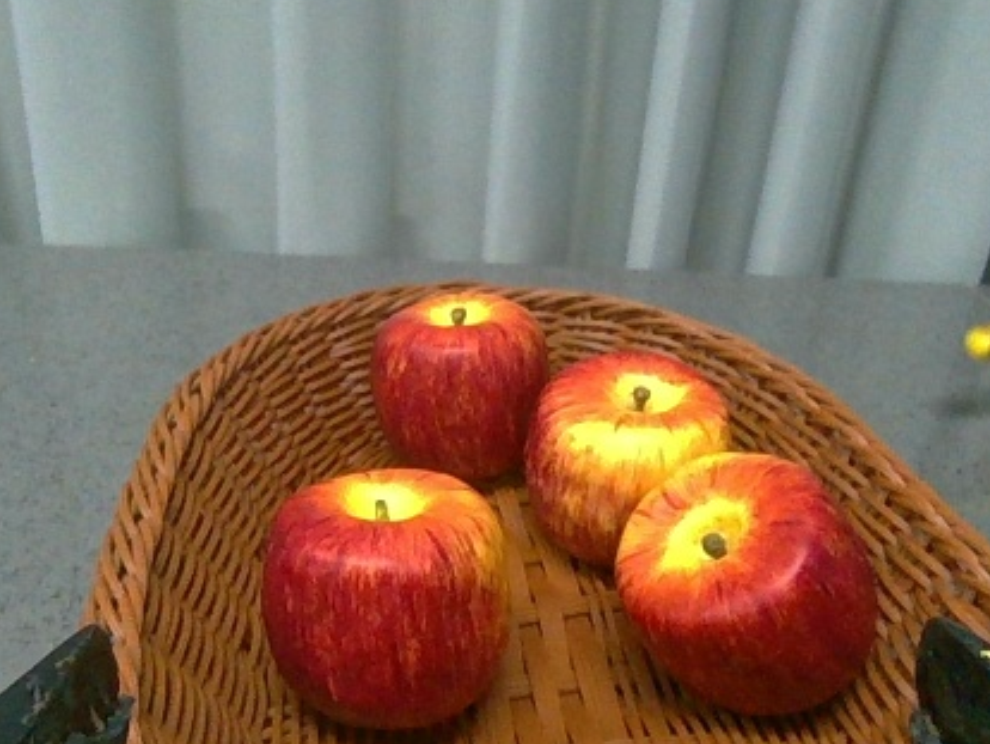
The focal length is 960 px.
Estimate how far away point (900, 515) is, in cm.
28.8
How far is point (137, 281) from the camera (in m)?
0.606
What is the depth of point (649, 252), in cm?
65.4
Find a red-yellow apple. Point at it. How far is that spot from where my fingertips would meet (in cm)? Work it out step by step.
Where the fingertips would meet: at (496, 636), depth ≈ 10.2 cm
Red-yellow apple: at (630, 415), depth ≈ 31.2 cm
Forward = object depth − fingertip depth = 31.2 − 10.2 = 21.0 cm
Right of the fingertips ≈ 6.2 cm
Down from the fingertips ≈ -2.8 cm
Distance = √(forward² + right² + down²) = √(21.0² + 6.2² + (-2.8)²) = 22.1 cm
